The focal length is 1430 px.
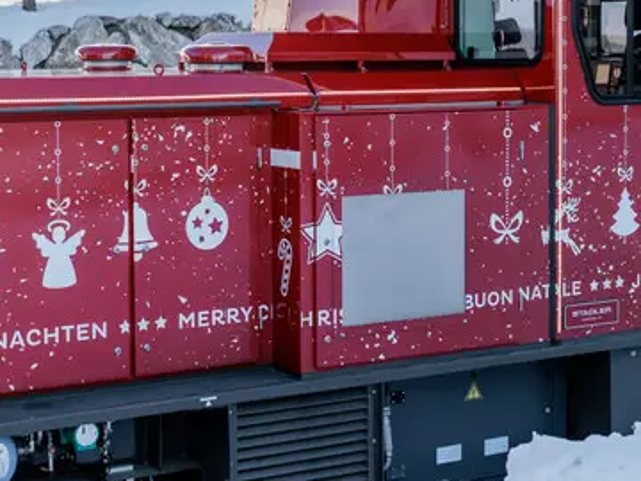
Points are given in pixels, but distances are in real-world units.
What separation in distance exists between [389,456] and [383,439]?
0.11 meters

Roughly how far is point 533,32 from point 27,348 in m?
3.28

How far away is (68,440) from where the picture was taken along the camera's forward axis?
279 inches

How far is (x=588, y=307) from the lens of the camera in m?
8.30

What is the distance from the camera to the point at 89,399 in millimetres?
7066

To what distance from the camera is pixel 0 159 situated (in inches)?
273

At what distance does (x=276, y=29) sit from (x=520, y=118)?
1775 millimetres

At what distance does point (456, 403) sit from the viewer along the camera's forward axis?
26.5 ft

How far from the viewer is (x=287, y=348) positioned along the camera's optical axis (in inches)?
302

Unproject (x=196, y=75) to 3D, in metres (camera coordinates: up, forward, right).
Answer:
(0.88, 7.65, -0.66)

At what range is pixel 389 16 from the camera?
8412 millimetres

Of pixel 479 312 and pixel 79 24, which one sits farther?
pixel 79 24

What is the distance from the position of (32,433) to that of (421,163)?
2463 mm

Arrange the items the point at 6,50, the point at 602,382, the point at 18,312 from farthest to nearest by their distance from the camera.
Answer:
the point at 6,50 > the point at 602,382 > the point at 18,312

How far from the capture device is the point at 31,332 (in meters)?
7.12

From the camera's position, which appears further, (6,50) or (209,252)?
(6,50)

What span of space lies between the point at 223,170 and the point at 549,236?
1919mm

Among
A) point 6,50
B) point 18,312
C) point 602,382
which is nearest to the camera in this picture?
point 18,312

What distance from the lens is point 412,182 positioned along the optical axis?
769 cm

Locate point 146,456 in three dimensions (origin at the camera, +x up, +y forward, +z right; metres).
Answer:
(-1.11, 7.48, -0.89)

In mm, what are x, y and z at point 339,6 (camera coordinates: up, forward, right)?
(1388, 8421, 111)

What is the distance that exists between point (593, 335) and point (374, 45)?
6.92ft

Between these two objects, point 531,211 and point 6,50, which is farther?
point 6,50
